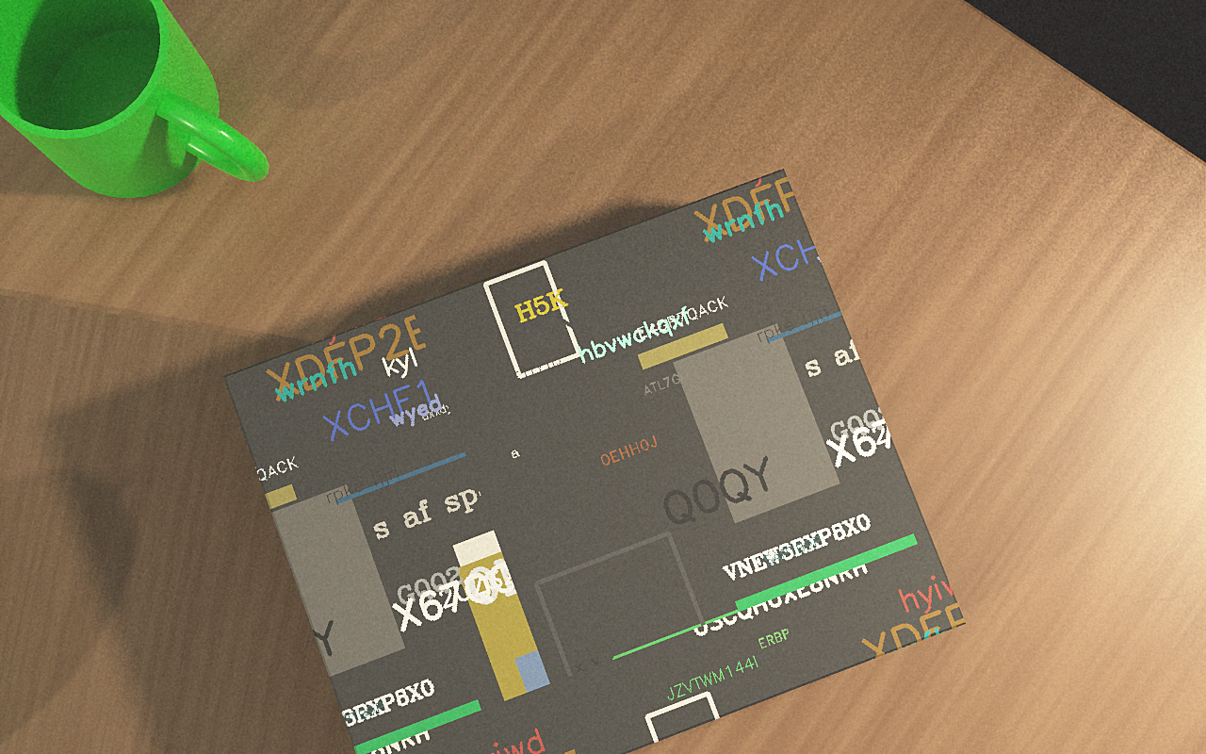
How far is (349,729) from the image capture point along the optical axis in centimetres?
66.9

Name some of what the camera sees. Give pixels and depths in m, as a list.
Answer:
- mug [99, 79]: 0.763 m

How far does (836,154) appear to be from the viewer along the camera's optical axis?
2.496 feet

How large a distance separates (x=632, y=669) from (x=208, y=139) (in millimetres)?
235

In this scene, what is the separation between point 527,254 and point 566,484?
11.5cm

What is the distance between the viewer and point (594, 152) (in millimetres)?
762

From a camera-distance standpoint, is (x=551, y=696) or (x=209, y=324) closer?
(x=551, y=696)

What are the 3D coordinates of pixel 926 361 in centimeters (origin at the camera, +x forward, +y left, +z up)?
(74.9, -12.3, 0.6)

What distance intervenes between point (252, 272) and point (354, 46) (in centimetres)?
9.7

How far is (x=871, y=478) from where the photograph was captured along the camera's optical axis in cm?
67.9

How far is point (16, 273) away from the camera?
29.77 inches

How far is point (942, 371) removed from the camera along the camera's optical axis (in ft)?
2.455

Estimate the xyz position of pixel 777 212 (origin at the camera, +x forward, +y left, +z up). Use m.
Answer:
(0.693, -0.061, 0.058)

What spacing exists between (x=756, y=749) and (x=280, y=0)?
1.119 feet

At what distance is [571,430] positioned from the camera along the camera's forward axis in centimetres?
68.2

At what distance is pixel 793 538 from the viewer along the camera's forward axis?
2.220ft

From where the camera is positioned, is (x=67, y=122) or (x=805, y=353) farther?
(x=67, y=122)
